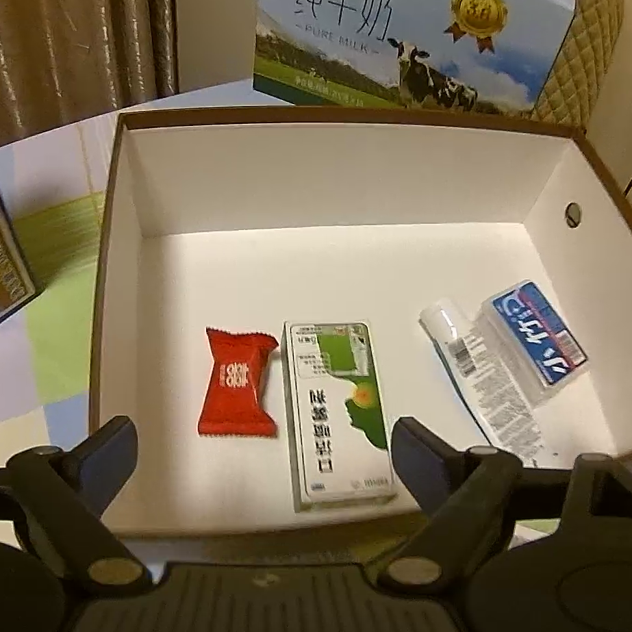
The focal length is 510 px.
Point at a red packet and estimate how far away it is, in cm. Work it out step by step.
Position in the image: (230, 411)
Edges: (237, 435), (239, 334)
Span in pixels = sqrt((239 - 237)^2 + (435 - 334)^2) = 101 px
True span: about 6.1 cm
Distance from the camera = focal length * true span / span in pixels = 510 * 6.1 / 101 = 30.8 cm
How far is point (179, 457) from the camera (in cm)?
29.5
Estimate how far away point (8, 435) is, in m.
0.292
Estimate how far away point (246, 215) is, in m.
0.384
